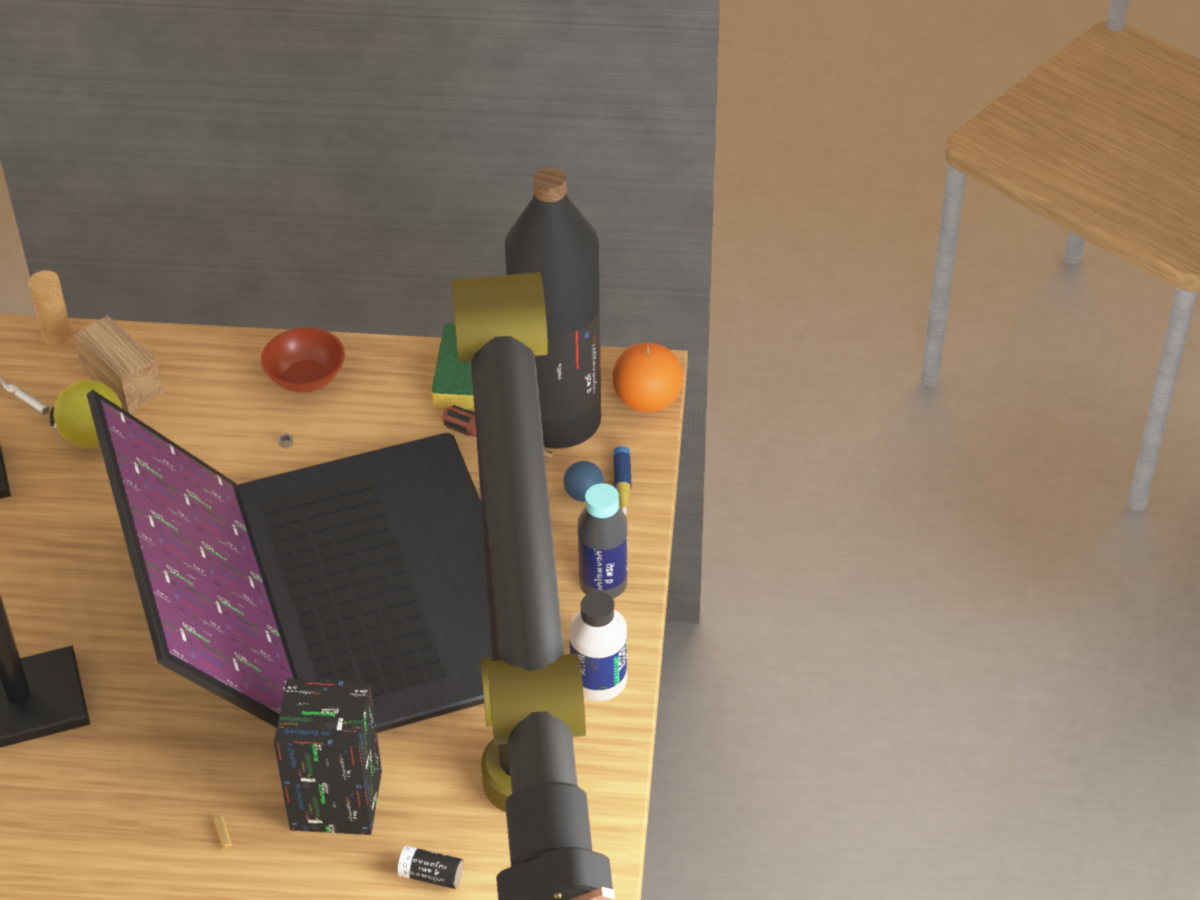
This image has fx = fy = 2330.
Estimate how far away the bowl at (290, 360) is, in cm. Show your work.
True span ≈ 8.3 cm
Endpoints: (261, 360), (343, 360)
Span in the image = 343 - 261 = 82 px
Depth = focal length * true span / span in the image = 2330 * 8.3 / 82 = 235.8 cm
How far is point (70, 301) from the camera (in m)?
2.912
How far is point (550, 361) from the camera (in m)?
2.224
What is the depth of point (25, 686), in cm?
207.3
